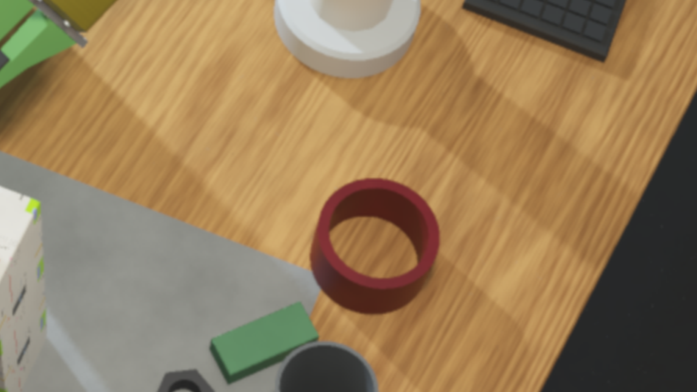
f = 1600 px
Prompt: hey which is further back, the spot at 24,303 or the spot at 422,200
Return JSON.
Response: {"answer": "spot at 422,200"}

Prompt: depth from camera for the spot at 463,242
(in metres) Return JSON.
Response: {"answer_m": 1.26}

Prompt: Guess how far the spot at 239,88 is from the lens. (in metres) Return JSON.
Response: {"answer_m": 1.30}

